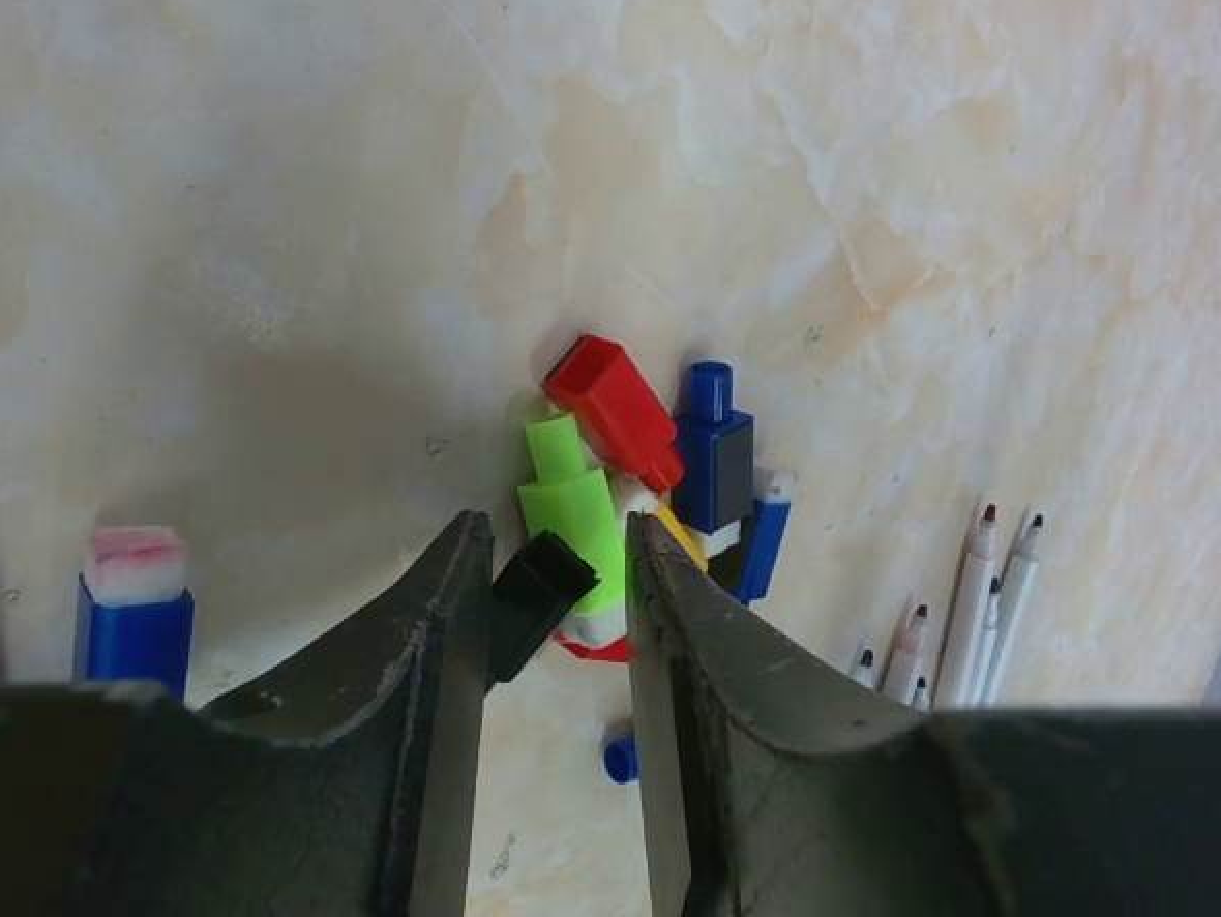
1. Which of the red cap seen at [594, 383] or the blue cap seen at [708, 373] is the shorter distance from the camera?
the red cap
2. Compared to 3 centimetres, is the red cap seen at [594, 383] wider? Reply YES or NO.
NO
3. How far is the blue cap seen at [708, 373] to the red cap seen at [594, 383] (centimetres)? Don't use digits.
three centimetres
